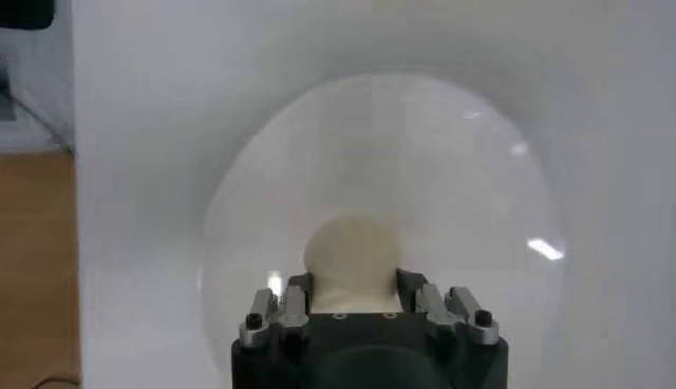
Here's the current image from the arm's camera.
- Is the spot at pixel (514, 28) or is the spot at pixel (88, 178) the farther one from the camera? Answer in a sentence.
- Of the spot at pixel (514, 28) and the spot at pixel (88, 178), the camera is farther from the spot at pixel (514, 28).
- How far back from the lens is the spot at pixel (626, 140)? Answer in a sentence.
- Relative to the camera, the spot at pixel (626, 140) sits at a depth of 14.7 inches.
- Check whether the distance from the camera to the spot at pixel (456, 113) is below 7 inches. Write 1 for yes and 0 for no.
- 0
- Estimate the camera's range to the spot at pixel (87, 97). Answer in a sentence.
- In this image, the depth of the spot at pixel (87, 97) is roughly 10.1 inches.
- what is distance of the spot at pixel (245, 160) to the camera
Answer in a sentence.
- From the viewpoint of this photo, the spot at pixel (245, 160) is 11.2 inches away.
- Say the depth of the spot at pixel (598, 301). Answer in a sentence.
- The distance from the camera to the spot at pixel (598, 301) is 14.9 inches.
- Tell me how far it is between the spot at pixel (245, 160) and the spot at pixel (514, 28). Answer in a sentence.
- distance from the spot at pixel (245, 160) to the spot at pixel (514, 28) is roughly 11.4 inches
